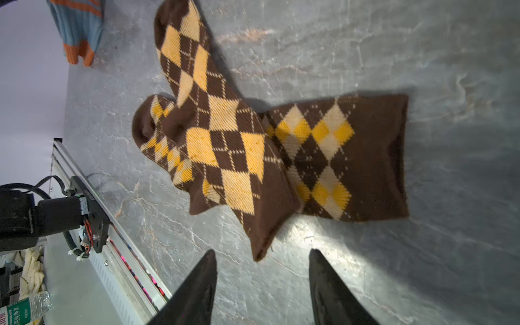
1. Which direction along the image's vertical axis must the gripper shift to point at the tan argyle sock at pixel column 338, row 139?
Up.
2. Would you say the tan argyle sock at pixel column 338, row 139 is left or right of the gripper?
Right.
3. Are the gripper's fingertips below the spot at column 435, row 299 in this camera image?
No.
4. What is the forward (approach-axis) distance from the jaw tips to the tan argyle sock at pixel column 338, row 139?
52mm.
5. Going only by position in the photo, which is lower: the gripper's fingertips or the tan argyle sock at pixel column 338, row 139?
The gripper's fingertips.
